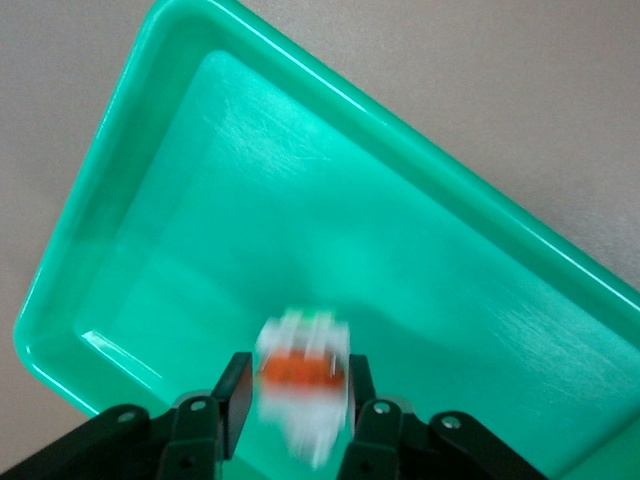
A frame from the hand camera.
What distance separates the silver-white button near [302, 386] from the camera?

Depth: 140 mm.

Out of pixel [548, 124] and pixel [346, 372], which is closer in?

Pixel [346, 372], by the look of it.

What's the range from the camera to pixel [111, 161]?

Somewhere near 201 mm.

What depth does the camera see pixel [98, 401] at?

Approximately 247 mm.

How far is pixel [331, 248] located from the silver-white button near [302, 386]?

Approximately 88 mm.

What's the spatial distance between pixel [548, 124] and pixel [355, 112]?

They're about 90 mm apart.

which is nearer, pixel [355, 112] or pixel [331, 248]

Closer: pixel [355, 112]

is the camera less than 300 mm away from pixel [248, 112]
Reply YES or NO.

YES

